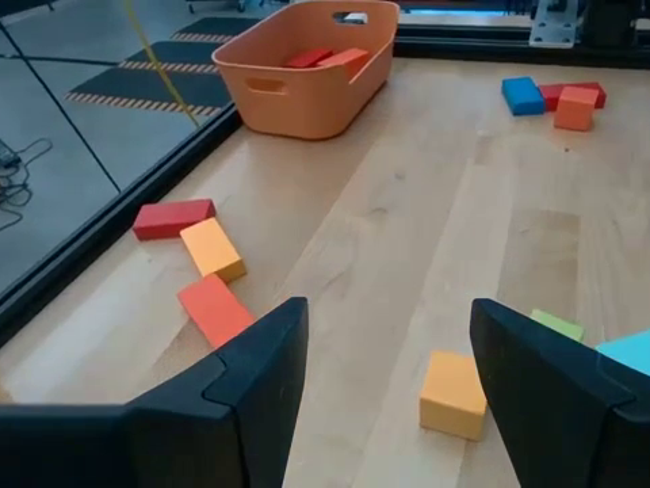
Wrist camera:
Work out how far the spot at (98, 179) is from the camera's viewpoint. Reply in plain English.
The depth of the spot at (98, 179) is 2.090 metres.
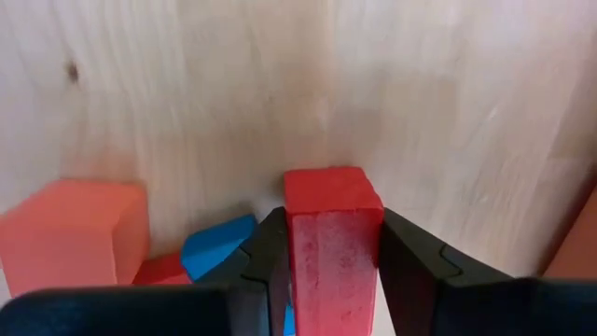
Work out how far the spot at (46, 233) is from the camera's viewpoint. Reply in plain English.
The depth of the spot at (46, 233) is 0.086 metres.
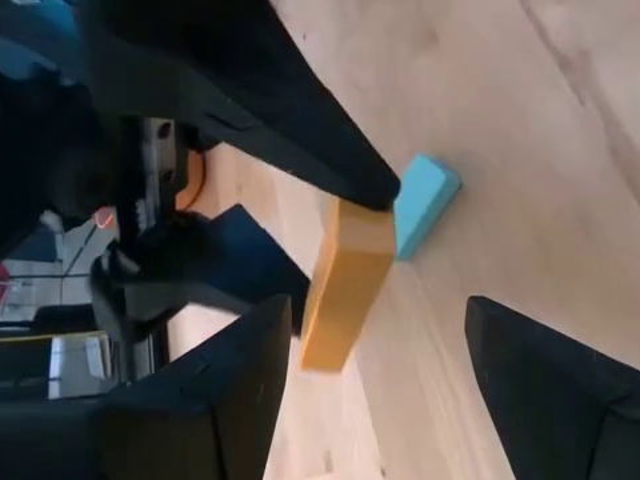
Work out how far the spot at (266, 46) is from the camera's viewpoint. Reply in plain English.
The depth of the spot at (266, 46) is 0.117 metres.
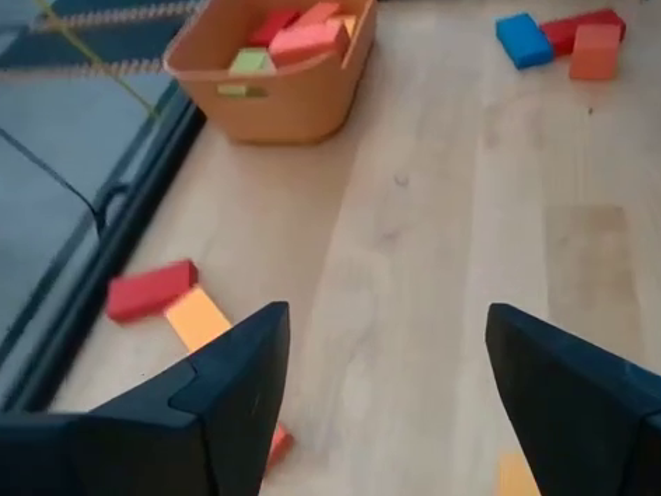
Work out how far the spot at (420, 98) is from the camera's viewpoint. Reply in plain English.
The depth of the spot at (420, 98) is 0.384 metres.
